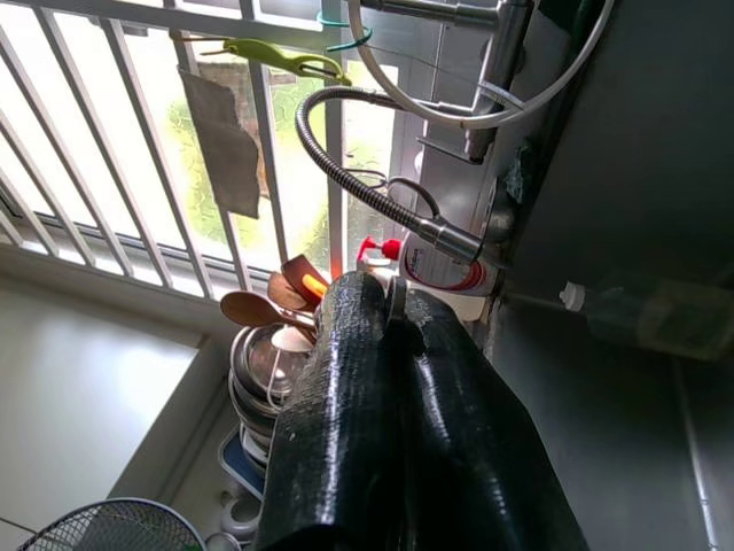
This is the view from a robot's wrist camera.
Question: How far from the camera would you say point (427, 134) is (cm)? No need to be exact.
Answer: 53cm.

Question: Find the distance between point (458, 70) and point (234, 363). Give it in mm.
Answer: 606mm.

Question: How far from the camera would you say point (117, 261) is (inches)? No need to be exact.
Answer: 38in.

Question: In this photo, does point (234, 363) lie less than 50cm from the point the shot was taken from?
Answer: No.

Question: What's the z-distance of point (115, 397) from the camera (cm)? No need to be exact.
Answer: 95cm.

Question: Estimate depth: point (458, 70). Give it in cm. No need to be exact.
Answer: 48cm.

